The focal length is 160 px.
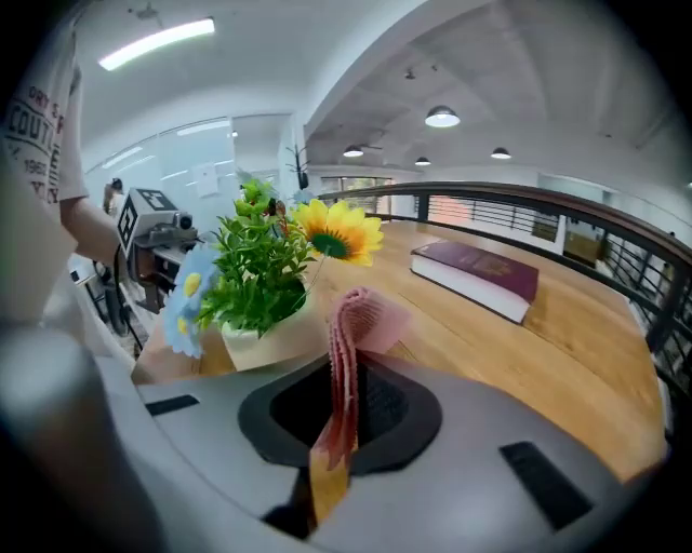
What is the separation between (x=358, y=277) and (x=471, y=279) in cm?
20.4

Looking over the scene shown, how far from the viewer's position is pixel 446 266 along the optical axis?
25.4 cm

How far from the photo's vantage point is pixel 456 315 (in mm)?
204

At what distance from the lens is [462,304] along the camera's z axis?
223mm

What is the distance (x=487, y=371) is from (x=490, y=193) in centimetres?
74.0

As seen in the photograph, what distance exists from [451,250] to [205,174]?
2.785 meters

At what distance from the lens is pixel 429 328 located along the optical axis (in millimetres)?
191

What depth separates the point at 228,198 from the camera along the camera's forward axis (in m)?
1.878

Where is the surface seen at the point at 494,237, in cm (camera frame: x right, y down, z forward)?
(64.7, -15.5, 56.8)

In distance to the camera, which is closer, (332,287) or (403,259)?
(332,287)

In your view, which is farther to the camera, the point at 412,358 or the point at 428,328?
the point at 428,328

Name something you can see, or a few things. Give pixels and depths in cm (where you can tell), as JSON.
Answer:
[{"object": "cream pot", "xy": [264, 341]}, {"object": "maroon book", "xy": [475, 275], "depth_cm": 21.2}, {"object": "folded pink cloth", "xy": [353, 324]}, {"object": "leaves", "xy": [257, 270]}]

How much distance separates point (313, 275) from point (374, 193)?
1.144m

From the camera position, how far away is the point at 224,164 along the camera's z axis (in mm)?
1678

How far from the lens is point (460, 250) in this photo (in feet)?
1.007

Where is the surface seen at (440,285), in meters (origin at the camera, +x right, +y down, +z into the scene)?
(0.171, 0.025, 0.276)

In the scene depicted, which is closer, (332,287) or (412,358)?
(412,358)

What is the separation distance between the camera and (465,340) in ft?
0.541
